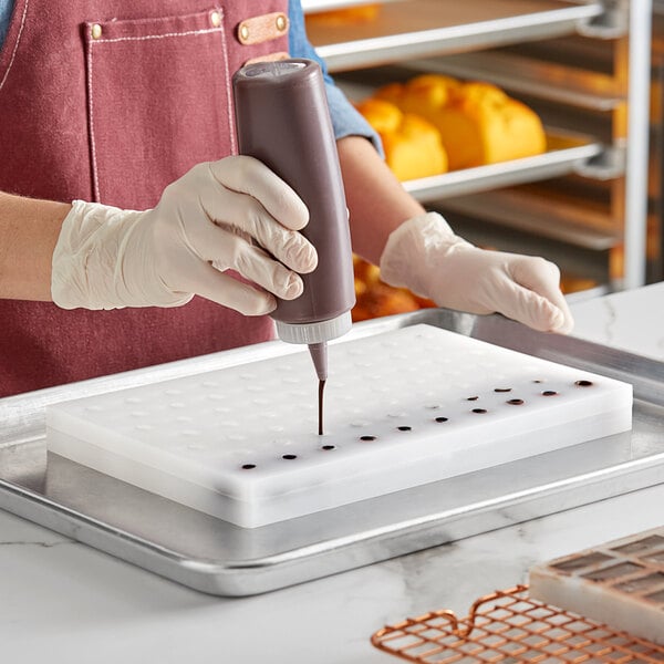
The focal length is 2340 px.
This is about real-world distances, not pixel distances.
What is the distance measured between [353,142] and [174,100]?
459 millimetres

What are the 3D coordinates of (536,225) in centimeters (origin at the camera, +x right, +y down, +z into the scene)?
(57, -30, 653)

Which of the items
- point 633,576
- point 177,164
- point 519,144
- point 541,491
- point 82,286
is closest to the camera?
point 633,576

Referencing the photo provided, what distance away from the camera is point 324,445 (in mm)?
2238

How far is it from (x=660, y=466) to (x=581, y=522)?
17 cm

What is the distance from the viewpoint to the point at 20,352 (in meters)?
3.13

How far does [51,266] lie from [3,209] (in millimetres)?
89

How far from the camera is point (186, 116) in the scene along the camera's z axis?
321 cm

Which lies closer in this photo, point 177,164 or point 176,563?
point 176,563

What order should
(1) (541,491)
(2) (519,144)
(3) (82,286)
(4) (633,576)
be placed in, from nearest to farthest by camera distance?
(4) (633,576), (1) (541,491), (3) (82,286), (2) (519,144)

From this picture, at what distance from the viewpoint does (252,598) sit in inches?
74.8

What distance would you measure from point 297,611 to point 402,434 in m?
0.45

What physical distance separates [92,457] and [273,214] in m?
0.37

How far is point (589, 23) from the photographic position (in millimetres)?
6024

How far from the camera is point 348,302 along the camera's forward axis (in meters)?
2.24

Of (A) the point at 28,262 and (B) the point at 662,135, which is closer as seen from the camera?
(A) the point at 28,262

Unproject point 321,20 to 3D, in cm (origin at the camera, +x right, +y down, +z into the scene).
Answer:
(-3, -77, 580)

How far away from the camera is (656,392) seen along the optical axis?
2618 millimetres

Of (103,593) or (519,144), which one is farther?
(519,144)

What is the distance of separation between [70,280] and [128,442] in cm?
38

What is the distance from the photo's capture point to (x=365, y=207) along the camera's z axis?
3484 mm

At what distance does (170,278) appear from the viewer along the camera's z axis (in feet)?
7.92

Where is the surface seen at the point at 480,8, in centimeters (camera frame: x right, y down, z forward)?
(39, -84, 608)
